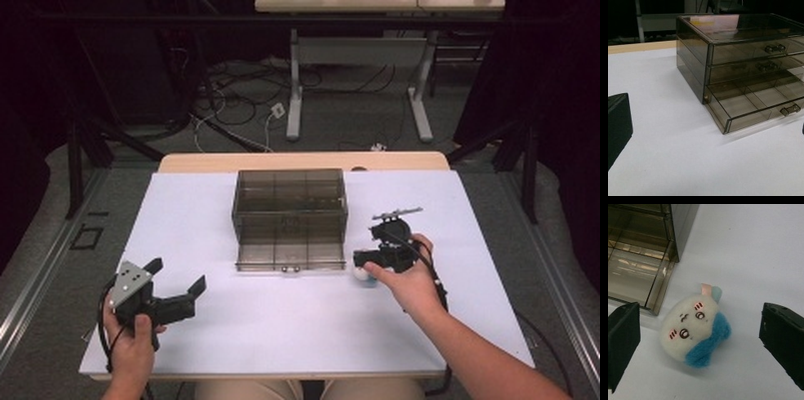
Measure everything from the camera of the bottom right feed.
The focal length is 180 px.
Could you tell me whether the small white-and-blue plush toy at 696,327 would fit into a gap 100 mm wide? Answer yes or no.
Yes.

